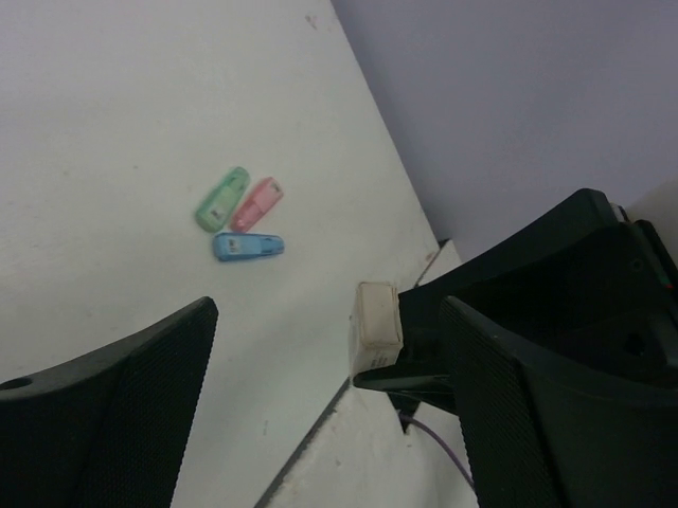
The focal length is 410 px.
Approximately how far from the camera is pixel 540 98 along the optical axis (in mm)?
653

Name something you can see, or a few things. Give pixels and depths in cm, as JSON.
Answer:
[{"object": "bench", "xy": [106, 128], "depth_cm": 33.2}]

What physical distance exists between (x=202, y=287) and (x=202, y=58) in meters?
0.248

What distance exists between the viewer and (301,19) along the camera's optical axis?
611 mm

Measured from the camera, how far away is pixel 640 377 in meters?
0.141

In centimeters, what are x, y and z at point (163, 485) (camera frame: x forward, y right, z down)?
(11.4, -5.1, 6.4)

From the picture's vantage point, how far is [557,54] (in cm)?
61.9

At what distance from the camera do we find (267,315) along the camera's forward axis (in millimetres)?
416

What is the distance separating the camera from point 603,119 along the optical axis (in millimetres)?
625

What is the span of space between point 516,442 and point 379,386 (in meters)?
0.113

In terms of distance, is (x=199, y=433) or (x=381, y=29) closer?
(x=199, y=433)

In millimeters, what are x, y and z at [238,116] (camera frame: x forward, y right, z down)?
(455, -118, -155)

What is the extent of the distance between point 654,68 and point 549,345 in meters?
0.623

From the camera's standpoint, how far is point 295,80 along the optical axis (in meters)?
0.557

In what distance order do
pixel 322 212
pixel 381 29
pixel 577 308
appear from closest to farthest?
pixel 577 308
pixel 322 212
pixel 381 29

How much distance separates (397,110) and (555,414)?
29.68 inches

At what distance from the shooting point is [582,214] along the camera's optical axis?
16.5 cm

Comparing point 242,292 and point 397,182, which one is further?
point 397,182
